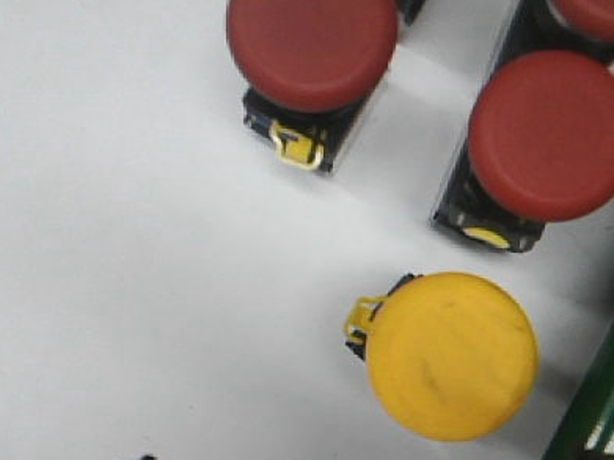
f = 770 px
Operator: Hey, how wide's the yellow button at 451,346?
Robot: I'd estimate 3.8 centimeters.
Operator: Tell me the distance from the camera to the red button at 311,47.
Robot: The depth is 17.0 centimeters.
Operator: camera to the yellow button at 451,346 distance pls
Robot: 17.0 centimeters or so.
